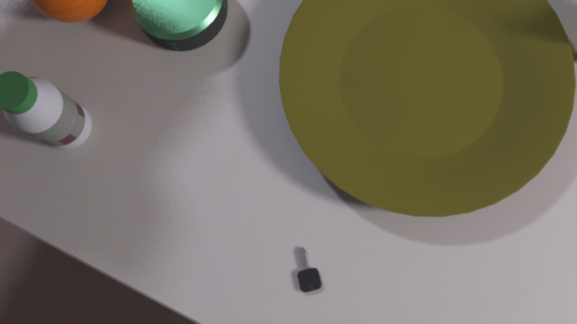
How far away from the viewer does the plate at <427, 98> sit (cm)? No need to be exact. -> 50
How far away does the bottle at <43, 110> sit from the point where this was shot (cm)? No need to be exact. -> 44
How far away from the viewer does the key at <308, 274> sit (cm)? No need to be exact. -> 48
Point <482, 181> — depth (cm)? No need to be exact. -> 47
